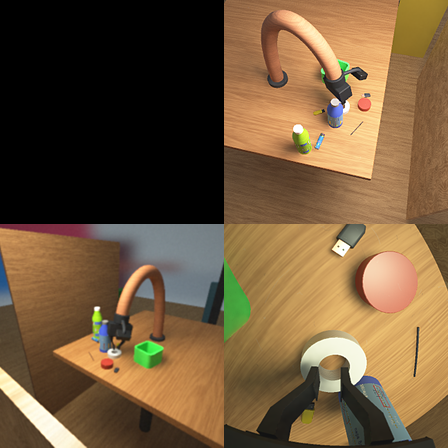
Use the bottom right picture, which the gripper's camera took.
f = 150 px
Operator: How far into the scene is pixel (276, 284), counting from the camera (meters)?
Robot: 0.122
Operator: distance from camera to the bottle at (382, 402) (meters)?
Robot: 0.135
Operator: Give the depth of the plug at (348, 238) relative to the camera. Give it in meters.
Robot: 0.106
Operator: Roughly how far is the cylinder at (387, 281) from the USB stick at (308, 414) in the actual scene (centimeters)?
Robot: 18.9
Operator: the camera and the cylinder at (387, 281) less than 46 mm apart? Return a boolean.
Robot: false
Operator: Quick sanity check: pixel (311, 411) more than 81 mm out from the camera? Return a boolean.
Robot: true
